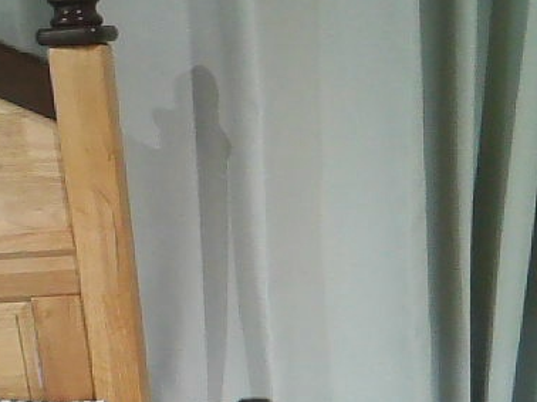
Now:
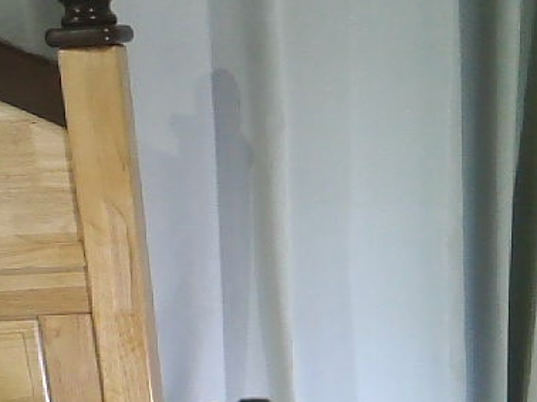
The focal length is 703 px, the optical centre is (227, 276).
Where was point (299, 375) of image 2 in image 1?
[275, 353]
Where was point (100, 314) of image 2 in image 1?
[88, 295]
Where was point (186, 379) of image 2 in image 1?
[170, 358]
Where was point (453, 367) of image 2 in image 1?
[419, 344]
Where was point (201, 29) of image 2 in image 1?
[181, 29]
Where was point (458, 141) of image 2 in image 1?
[420, 133]
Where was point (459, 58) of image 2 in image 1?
[420, 57]
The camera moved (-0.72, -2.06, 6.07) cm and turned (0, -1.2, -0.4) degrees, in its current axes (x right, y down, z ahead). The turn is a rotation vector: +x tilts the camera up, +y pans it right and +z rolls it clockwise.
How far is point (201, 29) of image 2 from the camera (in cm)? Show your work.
Match in image 1: (181, 29)
Lens distortion: small
Corrected for the turn = (181, 29) rotated by (0, 1.2, 0.4) degrees = (197, 29)
Shift in x = 197 − 201 = -4 px, too small to triangulate
Estimated depth ≈ 87.2 cm
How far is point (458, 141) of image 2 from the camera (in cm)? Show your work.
Match in image 1: (420, 133)
Lens distortion: small
Corrected for the turn = (420, 133) rotated by (0, 1.2, 0.4) degrees = (437, 134)
Shift in x = 437 − 458 = -21 px
Pixels from centre = 437 − 227 = 210 px
Depth = (focal length × move right − pixels from centre × move ahead) ÷ shift = (703 × (-0.72) − 210 × 6.07) ÷ (-21) = (-506.16 − 1274.7) ÷ (-21) = -1780.86 ÷ (-21) = 84.8 cm
